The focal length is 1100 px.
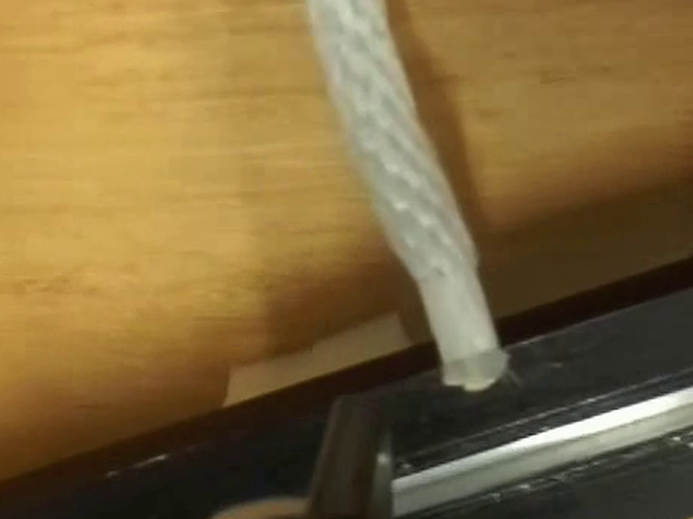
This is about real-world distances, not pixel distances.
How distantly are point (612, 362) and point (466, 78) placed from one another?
81 mm

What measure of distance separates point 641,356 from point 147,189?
0.134 m

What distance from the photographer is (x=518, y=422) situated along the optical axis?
0.255 metres

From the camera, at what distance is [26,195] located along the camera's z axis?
0.974 ft

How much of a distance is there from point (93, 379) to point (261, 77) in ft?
0.342

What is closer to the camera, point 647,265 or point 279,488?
point 279,488

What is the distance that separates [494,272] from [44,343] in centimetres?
12.7

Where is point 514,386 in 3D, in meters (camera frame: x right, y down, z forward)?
(0.039, 0.030, 0.251)

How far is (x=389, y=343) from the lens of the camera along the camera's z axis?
0.301 meters

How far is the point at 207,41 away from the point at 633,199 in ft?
0.382

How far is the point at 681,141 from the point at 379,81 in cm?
9.0

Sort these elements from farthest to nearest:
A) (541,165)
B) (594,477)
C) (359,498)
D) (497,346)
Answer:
1. (541,165)
2. (594,477)
3. (497,346)
4. (359,498)

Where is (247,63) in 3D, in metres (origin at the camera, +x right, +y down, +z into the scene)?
(-0.023, -0.048, 0.277)

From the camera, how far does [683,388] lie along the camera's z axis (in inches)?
9.79

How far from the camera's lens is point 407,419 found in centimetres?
25.6

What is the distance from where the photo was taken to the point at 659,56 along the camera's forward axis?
0.270 metres

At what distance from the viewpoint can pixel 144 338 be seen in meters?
0.317

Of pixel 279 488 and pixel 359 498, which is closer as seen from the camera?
pixel 359 498

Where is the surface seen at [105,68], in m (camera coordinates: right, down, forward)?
(-0.057, -0.046, 0.280)

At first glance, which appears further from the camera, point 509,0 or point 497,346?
point 509,0

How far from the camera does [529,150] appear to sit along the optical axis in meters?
0.284

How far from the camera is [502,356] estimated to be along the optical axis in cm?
24.5

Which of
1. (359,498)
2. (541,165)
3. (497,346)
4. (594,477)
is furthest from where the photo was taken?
(541,165)
